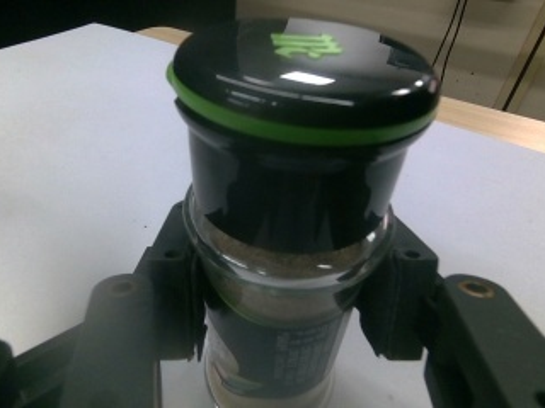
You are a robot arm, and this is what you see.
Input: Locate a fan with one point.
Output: This photo doesn't show any fan.
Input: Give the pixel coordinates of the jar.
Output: (300, 170)
